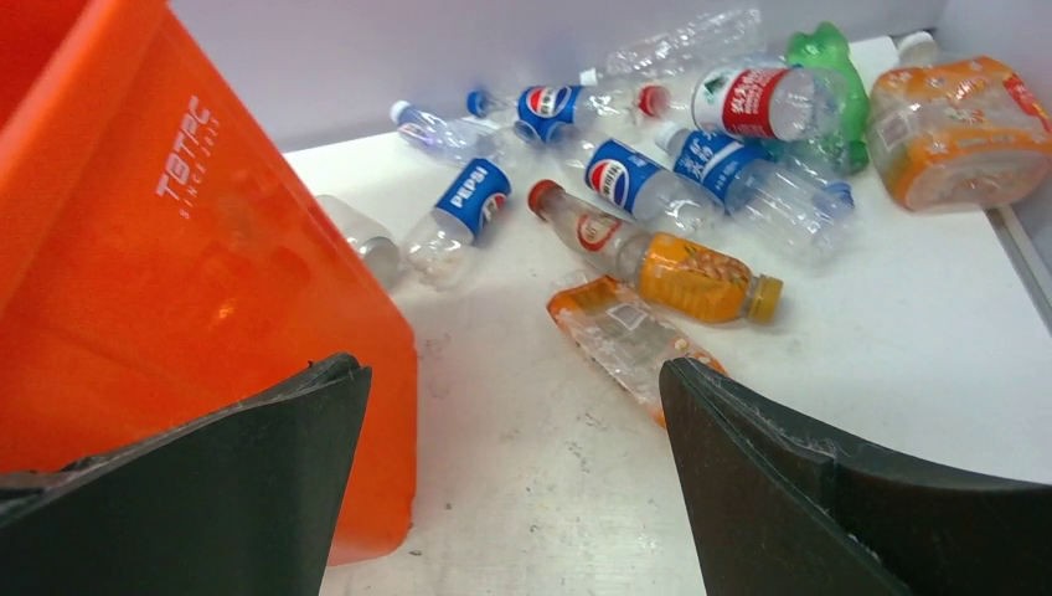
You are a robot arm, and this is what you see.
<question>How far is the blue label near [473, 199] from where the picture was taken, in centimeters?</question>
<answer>57.4cm.</answer>
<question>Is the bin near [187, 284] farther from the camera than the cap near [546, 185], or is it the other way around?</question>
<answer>The cap.</answer>
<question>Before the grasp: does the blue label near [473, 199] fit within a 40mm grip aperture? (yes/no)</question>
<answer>No.</answer>
